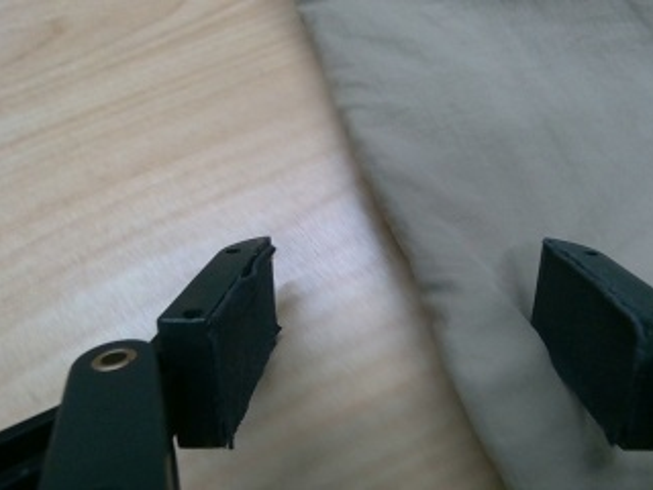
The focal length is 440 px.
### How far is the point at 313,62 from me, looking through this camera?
That's 139 mm.

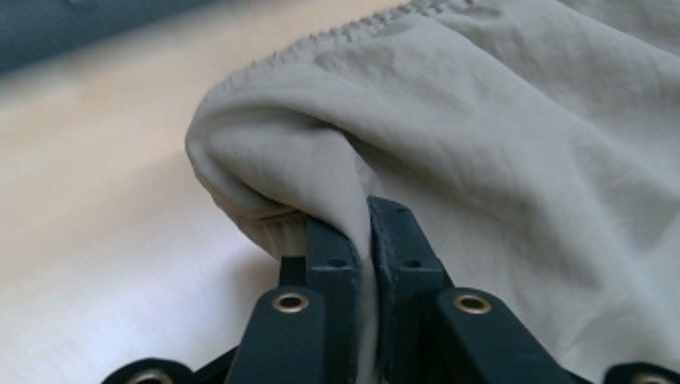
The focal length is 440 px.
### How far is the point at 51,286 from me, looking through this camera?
That's 210 mm.

